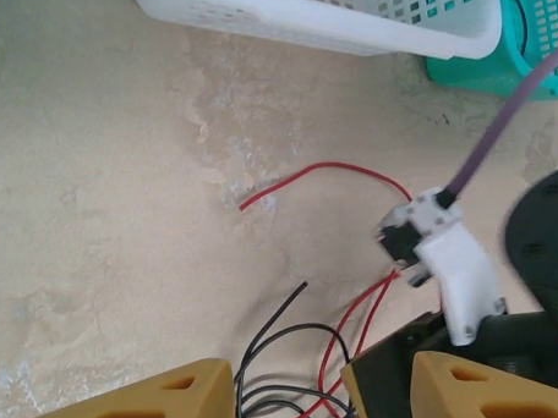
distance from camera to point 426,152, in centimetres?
Approximately 42.5 centimetres.
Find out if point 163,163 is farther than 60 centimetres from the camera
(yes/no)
No.
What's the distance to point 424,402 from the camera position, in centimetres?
Approximately 8.3 centimetres.
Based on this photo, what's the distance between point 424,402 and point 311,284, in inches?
Approximately 10.2 inches.
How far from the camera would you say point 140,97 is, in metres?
Approximately 0.293 metres.
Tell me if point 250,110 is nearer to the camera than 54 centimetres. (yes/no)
Yes.
